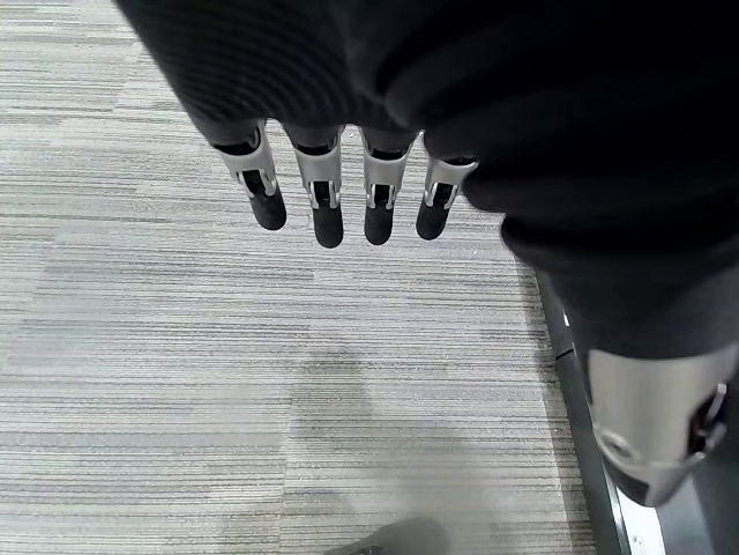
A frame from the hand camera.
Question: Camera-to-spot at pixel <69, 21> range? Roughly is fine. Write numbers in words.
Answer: Eighty-seven centimetres.

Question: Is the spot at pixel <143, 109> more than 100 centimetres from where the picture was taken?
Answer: No.

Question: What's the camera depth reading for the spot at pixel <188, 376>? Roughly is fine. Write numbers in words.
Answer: Fifty-four centimetres.

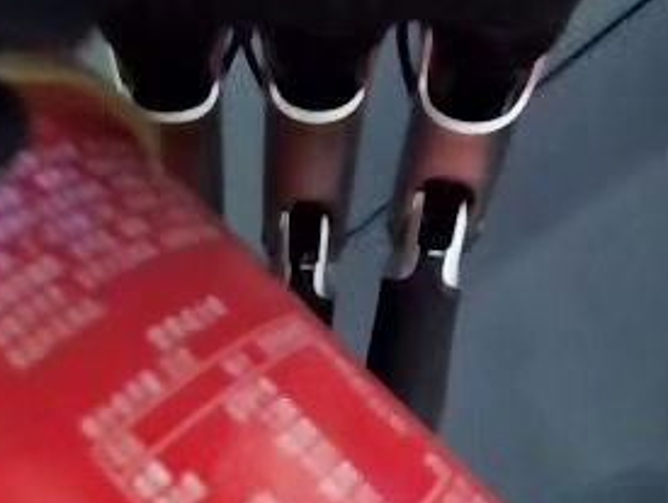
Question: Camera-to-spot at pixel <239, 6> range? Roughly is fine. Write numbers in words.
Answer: Eight centimetres.

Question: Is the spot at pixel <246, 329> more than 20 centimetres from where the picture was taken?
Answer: No.

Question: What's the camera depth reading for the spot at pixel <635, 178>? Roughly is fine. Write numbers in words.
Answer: Thirty-two centimetres.

